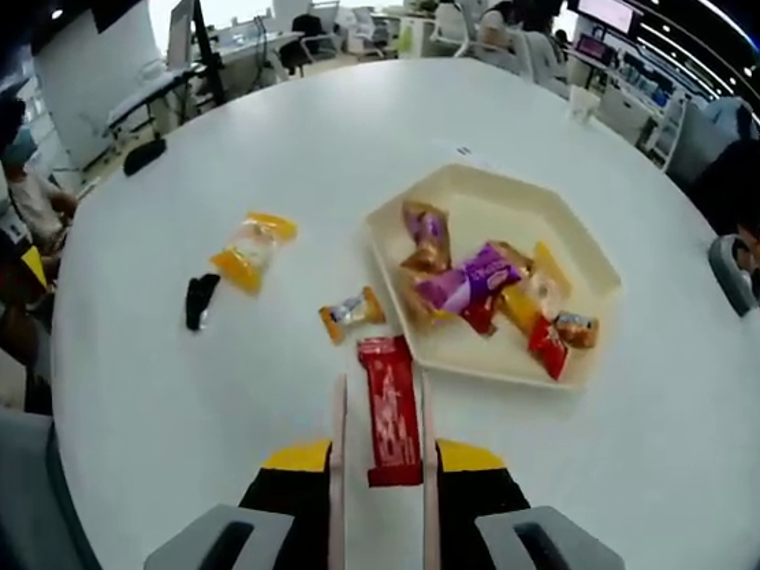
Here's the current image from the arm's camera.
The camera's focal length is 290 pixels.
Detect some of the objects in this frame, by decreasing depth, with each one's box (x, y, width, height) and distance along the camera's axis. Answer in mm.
1. beige octagonal tray: [366, 164, 256, 226]; 255 mm
2. yellow snack packet: [211, 212, 86, 83]; 212 mm
3. brown wrapped candy: [401, 201, 50, 72]; 209 mm
4. yellow snack packet: [533, 242, 38, 59]; 200 mm
5. brown wrapped candy: [555, 312, 45, 37]; 178 mm
6. purple wrapped candy: [416, 243, 106, 71]; 177 mm

